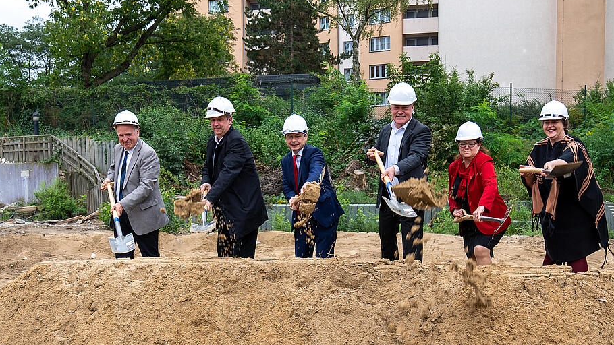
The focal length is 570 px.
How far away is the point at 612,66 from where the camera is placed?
28202 millimetres

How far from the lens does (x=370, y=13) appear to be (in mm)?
24035

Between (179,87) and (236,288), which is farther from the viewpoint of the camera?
(179,87)

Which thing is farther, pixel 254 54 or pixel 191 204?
pixel 254 54

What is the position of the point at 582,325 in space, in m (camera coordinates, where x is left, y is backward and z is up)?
(-1.69, -3.48, -0.94)

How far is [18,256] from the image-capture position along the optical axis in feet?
28.7

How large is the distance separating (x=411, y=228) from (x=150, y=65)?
27.2 metres

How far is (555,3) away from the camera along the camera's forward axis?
1120 inches

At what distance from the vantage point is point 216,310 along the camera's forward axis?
145 inches

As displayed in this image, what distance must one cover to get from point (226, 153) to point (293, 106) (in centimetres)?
1158

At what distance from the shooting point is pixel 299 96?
1683 centimetres

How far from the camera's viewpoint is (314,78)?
1746 cm

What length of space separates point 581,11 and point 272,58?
1706 centimetres

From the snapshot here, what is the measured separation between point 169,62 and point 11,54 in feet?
89.4

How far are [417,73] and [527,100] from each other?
315 inches

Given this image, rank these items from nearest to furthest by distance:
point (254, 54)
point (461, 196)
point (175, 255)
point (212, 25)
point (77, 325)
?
1. point (77, 325)
2. point (461, 196)
3. point (175, 255)
4. point (212, 25)
5. point (254, 54)

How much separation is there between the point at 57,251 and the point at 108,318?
19.7ft

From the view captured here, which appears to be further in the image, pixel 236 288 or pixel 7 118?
pixel 7 118

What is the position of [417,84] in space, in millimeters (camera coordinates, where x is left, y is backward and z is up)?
(-2796, -14373, 2217)

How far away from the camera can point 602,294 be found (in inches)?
145

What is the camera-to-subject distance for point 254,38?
115ft

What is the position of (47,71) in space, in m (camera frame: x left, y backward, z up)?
(10.28, -22.83, 4.02)

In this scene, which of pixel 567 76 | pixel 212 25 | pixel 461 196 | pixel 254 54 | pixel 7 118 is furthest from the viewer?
pixel 254 54
